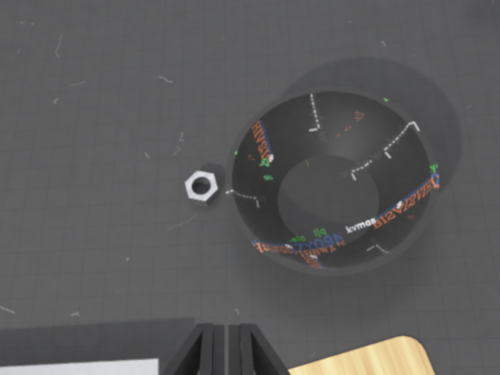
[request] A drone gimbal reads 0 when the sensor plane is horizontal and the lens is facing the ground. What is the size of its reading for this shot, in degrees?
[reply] approximately 25°
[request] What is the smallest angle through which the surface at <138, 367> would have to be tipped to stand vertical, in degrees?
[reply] approximately 90°
